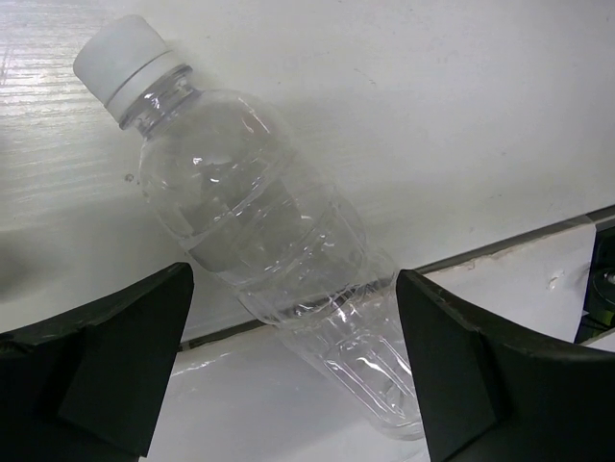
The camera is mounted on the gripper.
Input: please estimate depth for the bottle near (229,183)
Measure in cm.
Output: 16.5 centimeters
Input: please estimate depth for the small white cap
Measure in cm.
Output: 14.2 centimeters
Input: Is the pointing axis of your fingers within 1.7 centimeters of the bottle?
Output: no
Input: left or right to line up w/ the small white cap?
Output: left
